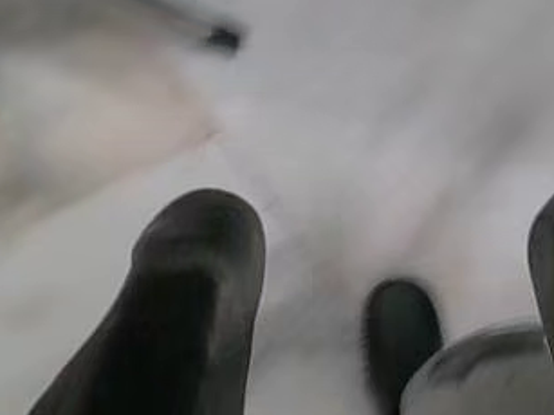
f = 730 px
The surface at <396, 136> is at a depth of 636 mm.
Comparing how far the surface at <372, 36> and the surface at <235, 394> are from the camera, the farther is the surface at <372, 36>.
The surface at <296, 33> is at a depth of 643 mm.
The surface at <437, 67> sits 637 mm from the camera.
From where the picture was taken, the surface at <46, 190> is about 651 mm away.
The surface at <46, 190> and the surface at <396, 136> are 309 mm apart.
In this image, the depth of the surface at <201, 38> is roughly 614 mm.
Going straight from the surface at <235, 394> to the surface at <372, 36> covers 587 mm.
